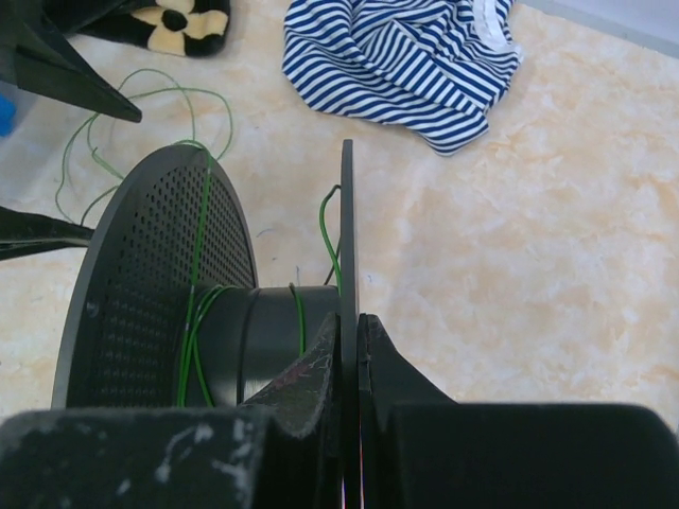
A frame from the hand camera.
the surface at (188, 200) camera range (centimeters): 17.2
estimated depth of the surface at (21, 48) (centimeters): 25.2
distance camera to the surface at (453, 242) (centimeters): 43.5
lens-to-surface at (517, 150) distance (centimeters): 45.4
